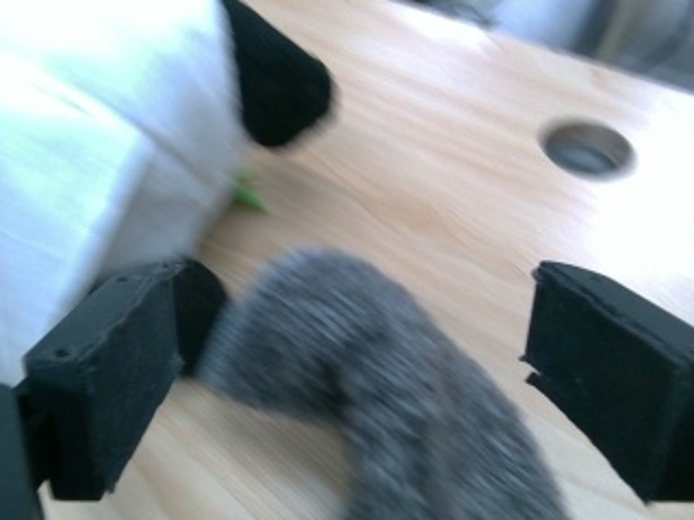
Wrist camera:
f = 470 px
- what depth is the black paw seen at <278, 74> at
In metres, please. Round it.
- Maybe 0.19 metres.
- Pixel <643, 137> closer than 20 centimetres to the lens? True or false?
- false
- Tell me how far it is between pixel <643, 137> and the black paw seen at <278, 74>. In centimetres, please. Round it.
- They're about 22 centimetres apart.
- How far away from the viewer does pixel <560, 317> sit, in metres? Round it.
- Its depth is about 0.09 metres.
